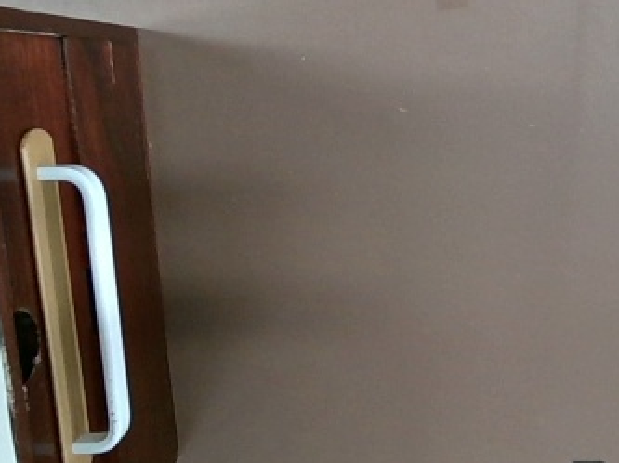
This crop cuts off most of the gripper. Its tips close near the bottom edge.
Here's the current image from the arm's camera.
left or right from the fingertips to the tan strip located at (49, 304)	Left.
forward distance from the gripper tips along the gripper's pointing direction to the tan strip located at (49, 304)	229 mm.
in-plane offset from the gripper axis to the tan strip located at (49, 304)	Left: 183 mm / down: 37 mm.
